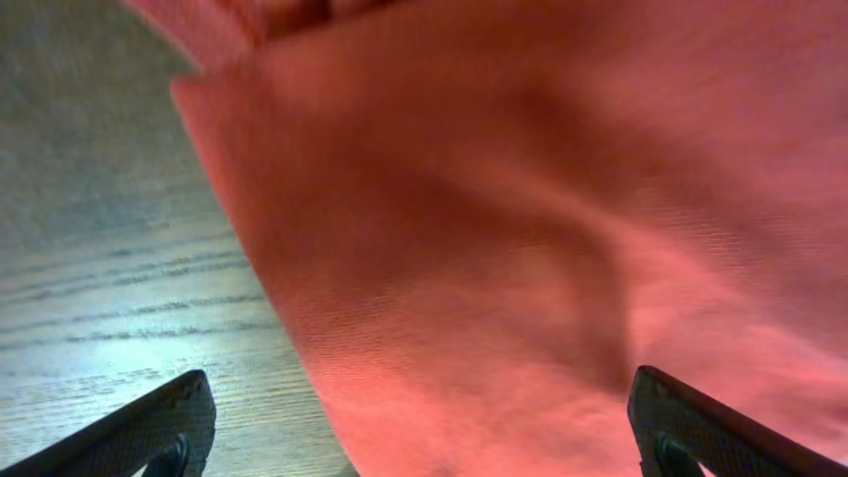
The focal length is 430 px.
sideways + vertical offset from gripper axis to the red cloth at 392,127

left 5 mm, up 54 mm

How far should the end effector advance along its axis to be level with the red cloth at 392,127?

17 mm

